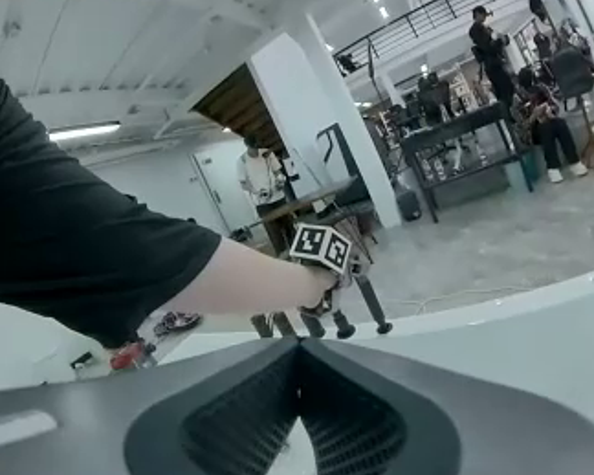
What is the depth value of the spot at pixel 444,114?
It's about 9.8 ft away.
How far is the spot at pixel 319,41 from where the picture was taken?
Around 8.3 ft.
Depth comparison between the spot at pixel 109,59 and the spot at pixel 283,76: which is farther?
The spot at pixel 283,76 sits farther back.
please estimate depth for the spot at pixel 492,312
The camera is 1.7 ft from the spot at pixel 492,312.
Is the spot at pixel 455,235 set back farther from the camera than the spot at pixel 528,349? Answer yes or no.
yes
distance the spot at pixel 109,59 and the spot at pixel 444,114
My estimate is 12.9 ft.
